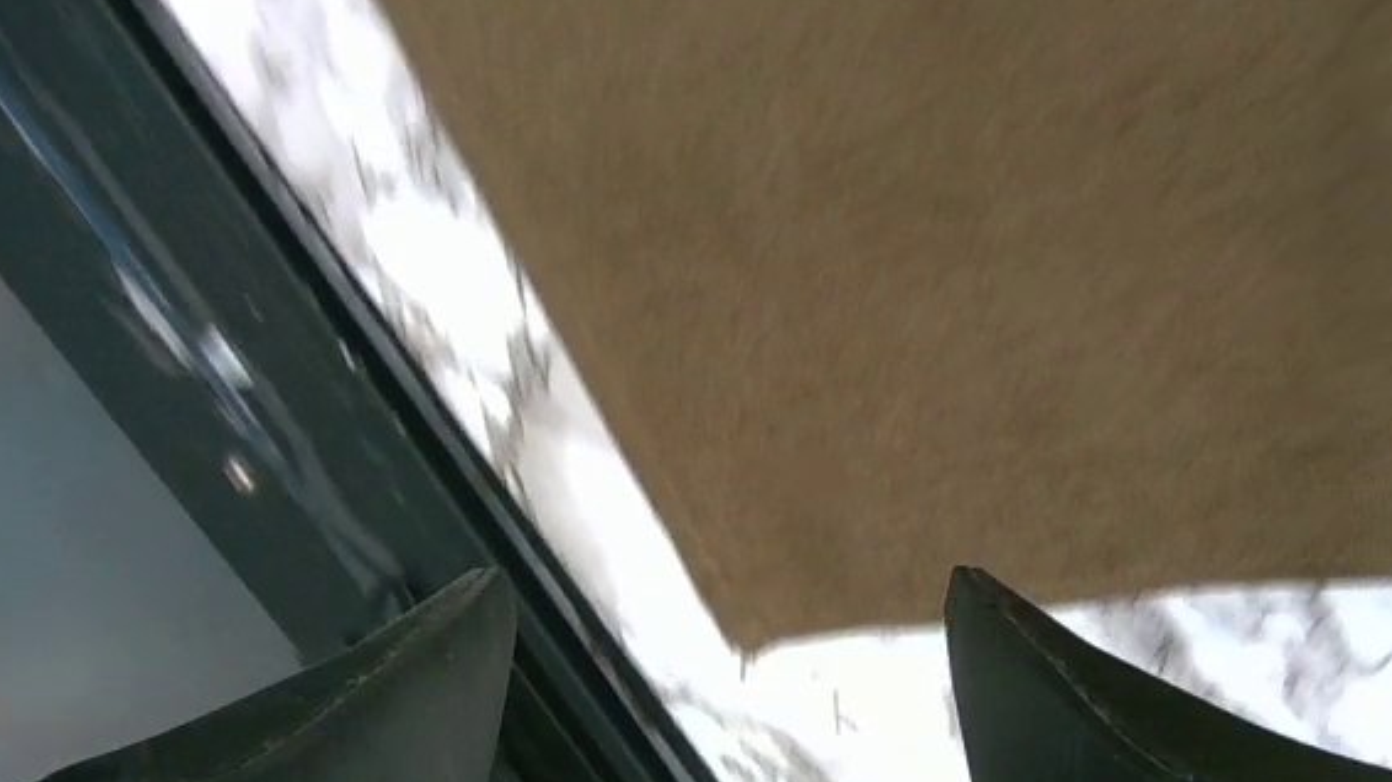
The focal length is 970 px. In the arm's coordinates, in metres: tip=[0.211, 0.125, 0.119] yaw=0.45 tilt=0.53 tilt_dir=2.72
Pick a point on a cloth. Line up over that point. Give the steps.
Cloth: at (957, 190)
Spot straight below the gripper: (890, 362)
Offset right in the picture: about 0.014 m
Offset up in the picture: about 0.042 m
Picture right, in the arm's axes = (cos(yaw), sin(yaw)) = (cos(0.45), sin(0.45)) = (0.900, 0.435)
Picture up, in the arm's axes = (-sin(yaw), cos(yaw)) = (-0.435, 0.900)
Move = offset right * picture right + offset up * picture up = 0.014 * (0.900, 0.435) + 0.042 * (-0.435, 0.900) = (-0.006, 0.044) m
Goal = tip + move = (0.211, 0.125) + (-0.006, 0.044) = (0.205, 0.169) m
Length of the move = sqrt((-0.006)^2 + 0.044^2) = 0.044 m
Lined up already (within 0.02 m)? 0.044 >= 0.02, so no
